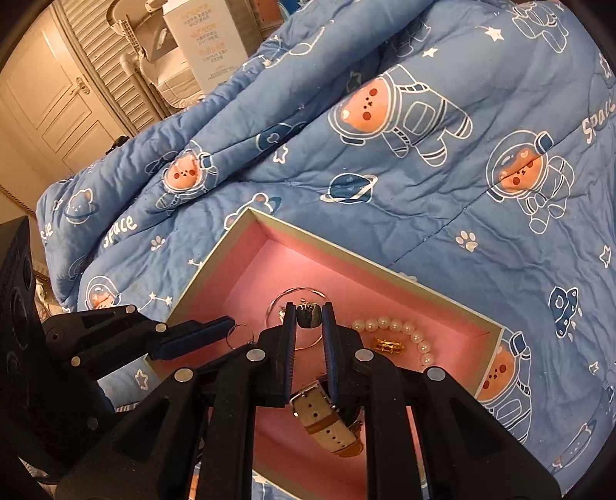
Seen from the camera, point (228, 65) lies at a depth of 13 in.
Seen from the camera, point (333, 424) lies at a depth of 4 in.
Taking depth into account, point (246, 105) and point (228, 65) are 11 in apart.
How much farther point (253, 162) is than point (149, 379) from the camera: 3 in.
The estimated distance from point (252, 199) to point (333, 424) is 8 in.
